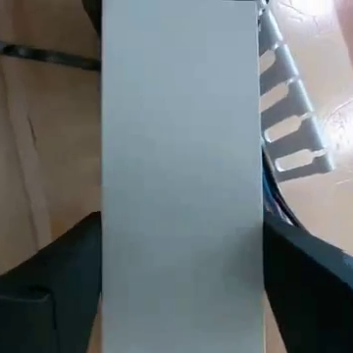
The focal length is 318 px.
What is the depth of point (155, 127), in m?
0.086
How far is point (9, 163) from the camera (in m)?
0.123
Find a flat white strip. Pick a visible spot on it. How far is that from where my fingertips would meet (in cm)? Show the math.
Where the fingertips would meet: pixel (189, 230), depth ≈ 10.9 cm
Flat white strip: pixel (180, 168), depth ≈ 8.6 cm
Ahead = object depth - fingertip depth = 8.6 - 10.9 = -2.3 cm
Right of the fingertips ≈ -0.5 cm
Down from the fingertips ≈ -2.1 cm
Straight-line distance = √(ahead² + right² + down²) = √((-2.3)² + (-0.5)² + (-2.1)²) = 3.2 cm
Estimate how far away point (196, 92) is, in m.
0.087
